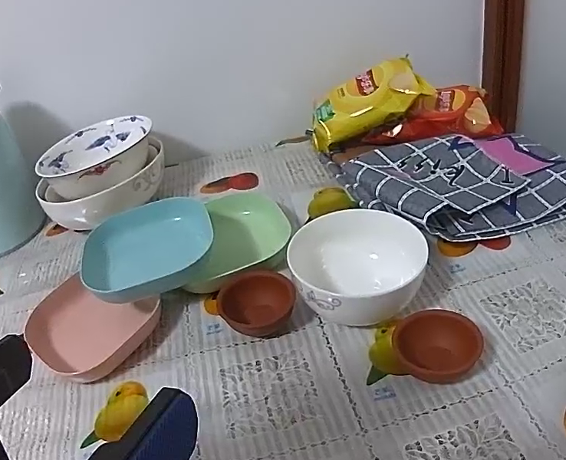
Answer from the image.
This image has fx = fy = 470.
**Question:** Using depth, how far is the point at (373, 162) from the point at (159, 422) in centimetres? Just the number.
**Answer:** 50.5

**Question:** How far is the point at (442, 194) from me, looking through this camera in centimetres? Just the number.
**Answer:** 50.6

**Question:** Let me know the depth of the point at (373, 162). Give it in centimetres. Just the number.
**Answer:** 56.2

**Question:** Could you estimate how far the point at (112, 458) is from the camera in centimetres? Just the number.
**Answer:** 7.7

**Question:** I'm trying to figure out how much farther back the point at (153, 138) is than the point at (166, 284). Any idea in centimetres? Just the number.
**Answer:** 32.4

